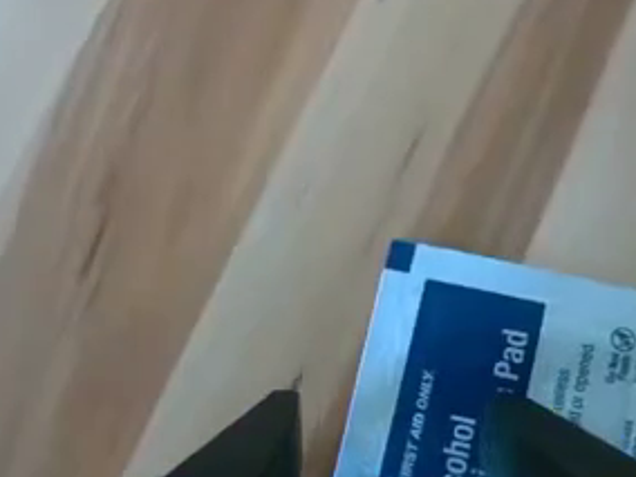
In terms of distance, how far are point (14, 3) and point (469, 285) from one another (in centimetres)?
9.2

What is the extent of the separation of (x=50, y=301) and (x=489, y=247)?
0.225ft

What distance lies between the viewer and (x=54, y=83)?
0.126m

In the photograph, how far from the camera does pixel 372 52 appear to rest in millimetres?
118

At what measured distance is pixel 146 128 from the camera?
121 mm

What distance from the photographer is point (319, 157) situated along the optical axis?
11.5cm

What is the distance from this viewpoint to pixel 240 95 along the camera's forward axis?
0.394 ft

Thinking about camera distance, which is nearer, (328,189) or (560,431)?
(560,431)

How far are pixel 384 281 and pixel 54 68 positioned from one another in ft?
0.220

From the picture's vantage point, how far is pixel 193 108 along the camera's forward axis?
121mm

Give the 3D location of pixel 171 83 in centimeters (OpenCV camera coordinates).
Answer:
(-2.4, -2.5, 12.2)

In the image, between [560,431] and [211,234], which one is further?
[211,234]

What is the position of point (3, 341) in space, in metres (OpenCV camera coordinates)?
(-0.050, 0.016, 0.115)

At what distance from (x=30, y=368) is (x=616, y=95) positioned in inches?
3.92

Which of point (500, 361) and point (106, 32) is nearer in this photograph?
point (500, 361)

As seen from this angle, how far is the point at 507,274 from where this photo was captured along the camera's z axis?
0.105m

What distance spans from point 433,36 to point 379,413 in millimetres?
59

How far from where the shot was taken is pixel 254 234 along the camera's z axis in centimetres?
11.3

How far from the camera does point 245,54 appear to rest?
4.79 inches

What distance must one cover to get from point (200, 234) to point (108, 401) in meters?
0.029

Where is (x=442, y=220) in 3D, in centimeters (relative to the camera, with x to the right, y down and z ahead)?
(1.9, -0.3, 10.9)
